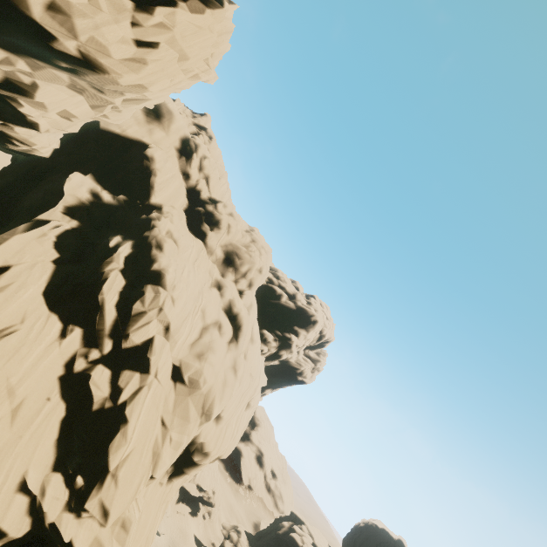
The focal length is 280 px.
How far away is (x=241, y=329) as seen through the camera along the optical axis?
26.8m

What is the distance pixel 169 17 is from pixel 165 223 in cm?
1492

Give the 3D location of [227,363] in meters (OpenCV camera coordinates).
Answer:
(-3.96, 7.62, 23.60)

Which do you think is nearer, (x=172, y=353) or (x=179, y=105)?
(x=172, y=353)

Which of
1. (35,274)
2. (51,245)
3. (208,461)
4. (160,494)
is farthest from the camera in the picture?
(208,461)

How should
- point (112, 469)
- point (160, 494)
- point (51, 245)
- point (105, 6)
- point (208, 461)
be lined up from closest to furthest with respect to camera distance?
point (105, 6)
point (112, 469)
point (51, 245)
point (160, 494)
point (208, 461)

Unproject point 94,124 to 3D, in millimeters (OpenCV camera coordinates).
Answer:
(-17032, -14160, 26585)

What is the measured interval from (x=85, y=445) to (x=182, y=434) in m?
5.62

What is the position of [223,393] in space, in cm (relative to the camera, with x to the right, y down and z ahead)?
(-397, 946, 2203)

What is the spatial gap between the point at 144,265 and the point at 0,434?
11.9 meters

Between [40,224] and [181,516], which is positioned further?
[181,516]

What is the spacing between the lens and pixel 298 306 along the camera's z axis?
4750 centimetres

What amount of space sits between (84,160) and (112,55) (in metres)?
15.9

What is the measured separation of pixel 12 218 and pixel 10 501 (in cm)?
1842

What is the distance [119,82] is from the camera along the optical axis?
13138 millimetres

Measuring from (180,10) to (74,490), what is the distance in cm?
2252

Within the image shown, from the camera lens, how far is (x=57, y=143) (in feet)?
74.2

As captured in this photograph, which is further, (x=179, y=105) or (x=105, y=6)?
(x=179, y=105)

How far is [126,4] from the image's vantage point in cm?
1101

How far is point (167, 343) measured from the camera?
65.6 ft

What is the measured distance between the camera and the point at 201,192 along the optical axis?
34174 millimetres

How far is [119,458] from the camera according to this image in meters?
14.8

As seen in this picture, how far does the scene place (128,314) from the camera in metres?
18.5
